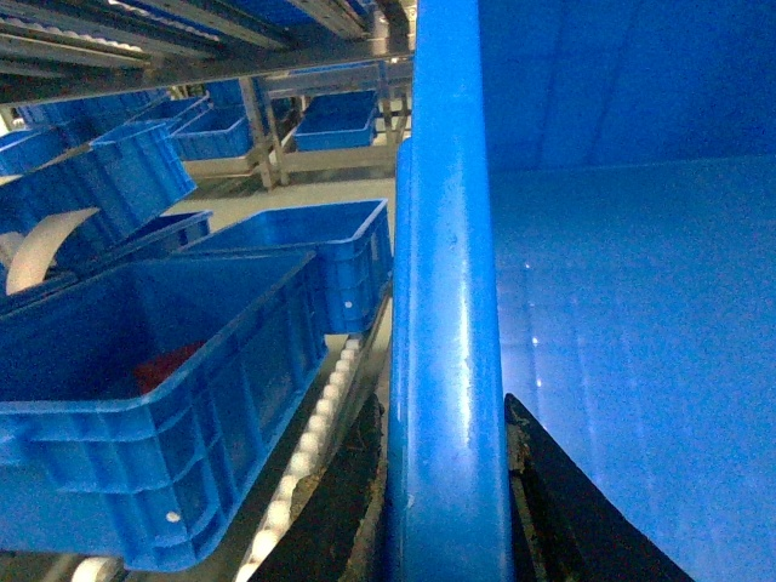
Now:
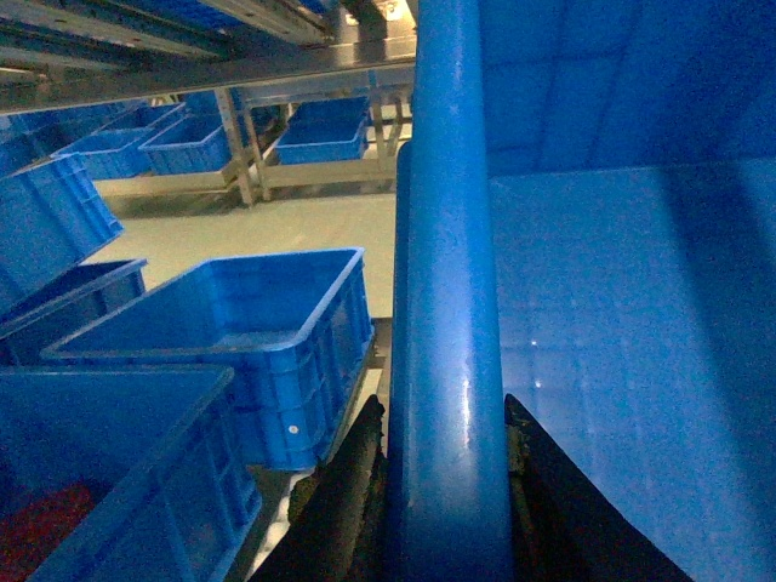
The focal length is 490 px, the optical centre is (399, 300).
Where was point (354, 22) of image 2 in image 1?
[385, 21]
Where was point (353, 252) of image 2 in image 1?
[379, 202]
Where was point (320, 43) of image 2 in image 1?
[361, 37]
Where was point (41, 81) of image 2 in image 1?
[147, 67]
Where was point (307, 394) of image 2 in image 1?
[358, 279]
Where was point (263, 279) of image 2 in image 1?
[307, 225]
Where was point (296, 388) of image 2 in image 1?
[352, 272]
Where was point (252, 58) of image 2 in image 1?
[309, 49]
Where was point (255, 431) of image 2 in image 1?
[321, 305]
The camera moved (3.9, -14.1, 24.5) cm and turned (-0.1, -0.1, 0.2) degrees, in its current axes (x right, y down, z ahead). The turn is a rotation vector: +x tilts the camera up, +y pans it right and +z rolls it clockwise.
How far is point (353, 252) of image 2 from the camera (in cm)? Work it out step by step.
Same point in image 1: (379, 202)
Lens distortion: small
With the camera's turn undone = (379, 202) rotated by (0.1, 0.1, -0.2) degrees = (380, 201)
Disparity in y = 201 - 252 = -51 px
Pixels from centre = 201 - 300 = -99 px
Depth = (focal length · move down - pixels from centre · move ahead) / disparity = (490 · (-14.1) - (-99) · 24.5) / (-51) = (-6909 - (-2425.5)) / (-51) = -4483.5 / (-51) = 87.9 cm
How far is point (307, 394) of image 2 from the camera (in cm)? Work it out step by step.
Same point in image 1: (358, 279)
Lens distortion: small
With the camera's turn undone = (358, 279) rotated by (0.1, 0.1, -0.2) degrees = (359, 278)
Disparity in y = 278 - 394 = -116 px
Pixels from centre = 278 - 300 = -22 px
Depth = (focal length · move down - pixels from centre · move ahead) / disparity = (490 · (-14.1) - (-22) · 24.5) / (-116) = (-6909 - (-539)) / (-116) = -6370 / (-116) = 54.9 cm
